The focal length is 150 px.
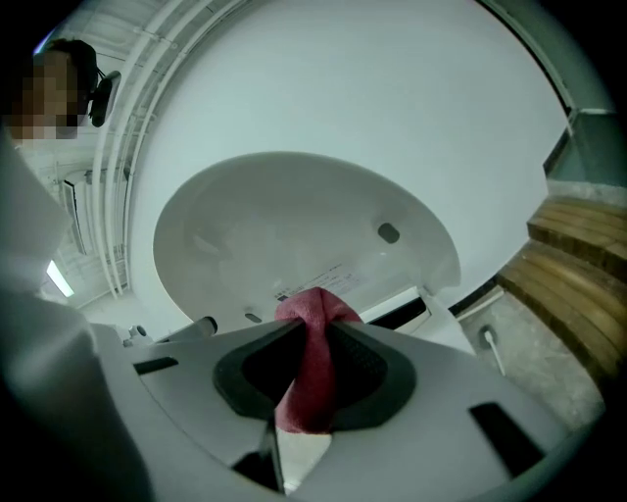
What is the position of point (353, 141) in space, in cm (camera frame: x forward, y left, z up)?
(26.4, -8.1, 22.5)

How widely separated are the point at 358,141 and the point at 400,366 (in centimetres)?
35.3

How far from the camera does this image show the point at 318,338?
9.7 cm

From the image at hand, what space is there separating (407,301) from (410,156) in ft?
1.199

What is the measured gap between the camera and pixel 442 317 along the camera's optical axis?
27.5 centimetres

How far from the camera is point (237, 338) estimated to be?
0.067 m

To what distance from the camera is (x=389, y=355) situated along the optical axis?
0.180 ft

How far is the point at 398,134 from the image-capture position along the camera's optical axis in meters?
0.246

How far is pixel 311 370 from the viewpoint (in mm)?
87

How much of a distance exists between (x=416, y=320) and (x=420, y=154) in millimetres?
398

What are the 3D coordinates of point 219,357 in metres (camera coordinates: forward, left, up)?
(0.050, 0.042, -0.048)

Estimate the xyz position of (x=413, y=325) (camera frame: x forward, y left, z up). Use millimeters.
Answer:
(314, -255, -195)

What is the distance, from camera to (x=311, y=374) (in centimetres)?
8.5

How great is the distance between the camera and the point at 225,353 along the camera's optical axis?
0.176 feet

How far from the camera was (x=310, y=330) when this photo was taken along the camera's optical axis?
98 mm
